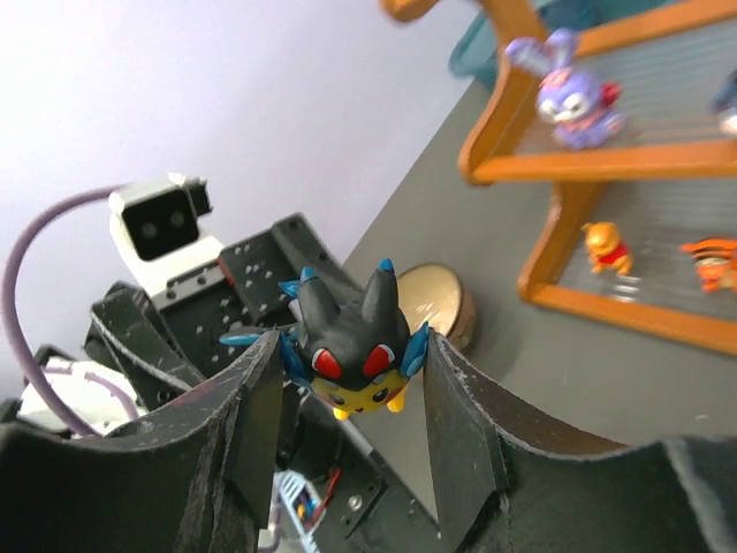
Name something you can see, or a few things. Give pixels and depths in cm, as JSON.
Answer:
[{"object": "tan bowl", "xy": [428, 302], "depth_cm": 51.2}, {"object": "little black-and-yellow toy", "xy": [352, 360], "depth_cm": 13.2}]

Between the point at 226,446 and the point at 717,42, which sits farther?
the point at 717,42

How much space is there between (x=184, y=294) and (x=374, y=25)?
2.061 feet

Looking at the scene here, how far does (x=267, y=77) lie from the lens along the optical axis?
0.67m

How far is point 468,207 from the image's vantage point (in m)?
0.61

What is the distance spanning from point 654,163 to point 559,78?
7.5cm

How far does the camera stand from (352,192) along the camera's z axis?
0.78m

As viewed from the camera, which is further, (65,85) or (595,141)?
(65,85)

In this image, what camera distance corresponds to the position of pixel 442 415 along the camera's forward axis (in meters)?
0.11

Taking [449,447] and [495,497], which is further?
[449,447]

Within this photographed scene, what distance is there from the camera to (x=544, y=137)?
0.35m

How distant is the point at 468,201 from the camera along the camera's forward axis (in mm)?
622

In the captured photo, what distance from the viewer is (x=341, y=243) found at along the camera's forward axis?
0.80 metres

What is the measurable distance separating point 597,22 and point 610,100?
0.43 metres

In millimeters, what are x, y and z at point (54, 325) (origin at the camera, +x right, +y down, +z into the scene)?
(-443, 64, 629)

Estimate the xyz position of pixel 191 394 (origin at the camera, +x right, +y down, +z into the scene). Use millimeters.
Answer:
(-37, 24, 94)

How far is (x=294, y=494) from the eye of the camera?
54.7 centimetres

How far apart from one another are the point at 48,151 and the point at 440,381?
66.3cm
